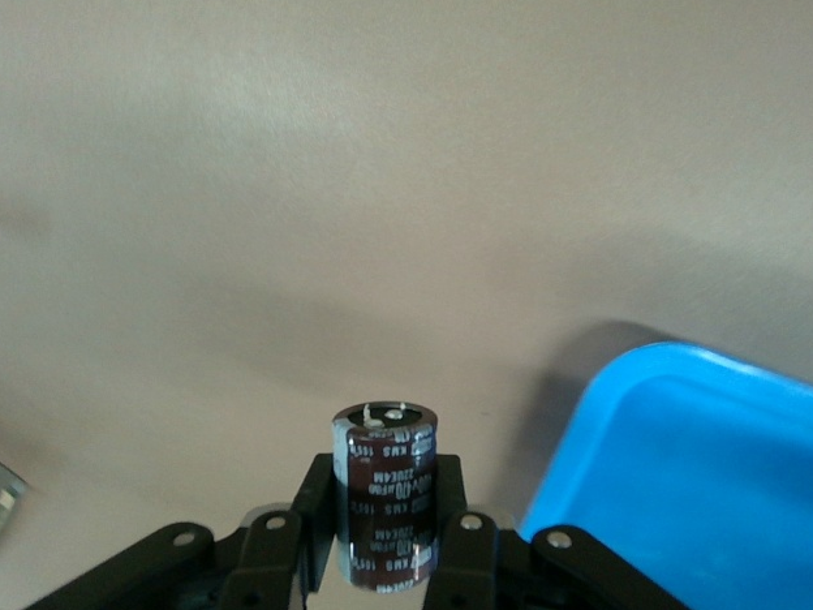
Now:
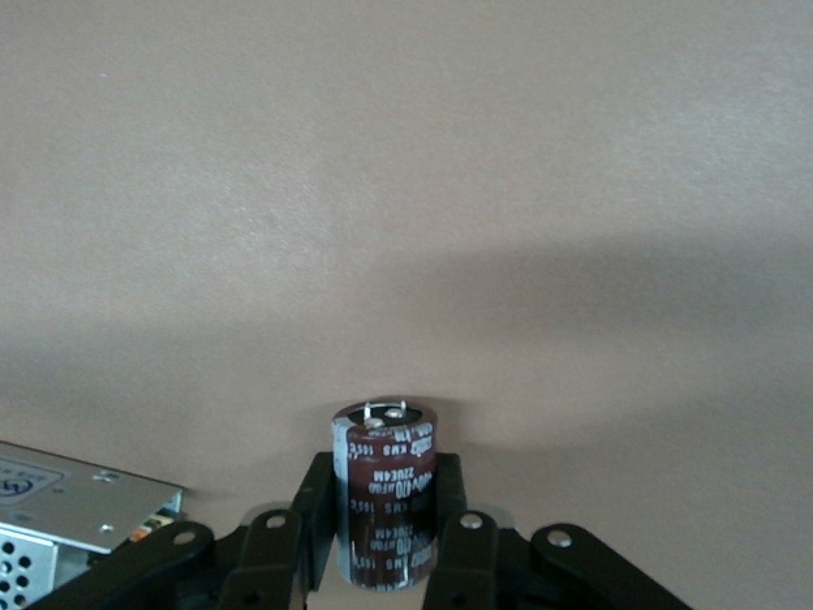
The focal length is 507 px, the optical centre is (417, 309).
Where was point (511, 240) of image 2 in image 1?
[218, 450]
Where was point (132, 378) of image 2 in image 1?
[15, 422]
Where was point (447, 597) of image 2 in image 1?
on the gripper
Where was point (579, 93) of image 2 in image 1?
[271, 400]
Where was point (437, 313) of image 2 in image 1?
[173, 464]
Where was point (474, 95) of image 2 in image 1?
[221, 377]
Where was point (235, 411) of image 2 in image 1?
[62, 460]
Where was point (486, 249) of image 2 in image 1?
[205, 448]
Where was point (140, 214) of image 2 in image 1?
[41, 349]
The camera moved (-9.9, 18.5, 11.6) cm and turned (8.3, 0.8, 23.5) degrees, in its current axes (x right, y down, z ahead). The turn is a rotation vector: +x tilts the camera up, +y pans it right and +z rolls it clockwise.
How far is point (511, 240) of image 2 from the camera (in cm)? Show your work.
In image 1: (218, 450)
Lens distortion: small
With the camera's turn undone = (218, 450) rotated by (-8.3, -0.8, -23.5) degrees = (290, 608)
Disparity in y = 608 - 240 = 368 px
Pixels from centre = 608 - 309 = 299 px
Depth = (focal length · move down - pixels from centre · move ahead) / disparity = (507 · 18.5 - 299 · 11.6) / 368 = (9379.5 - 3468.4) / 368 = 5911.1 / 368 = 16.1 cm
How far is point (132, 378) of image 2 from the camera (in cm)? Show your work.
In image 1: (15, 422)
Lens distortion: small
With the camera's turn undone = (15, 422) rotated by (-8.3, -0.8, -23.5) degrees = (76, 670)
Disparity in y = 670 - 378 = 292 px
Pixels from centre = 670 - 309 = 361 px
Depth = (focal length · move down - pixels from centre · move ahead) / disparity = (507 · 18.5 - 361 · 11.6) / 292 = (9379.5 - 4187.6) / 292 = 5191.9 / 292 = 17.8 cm
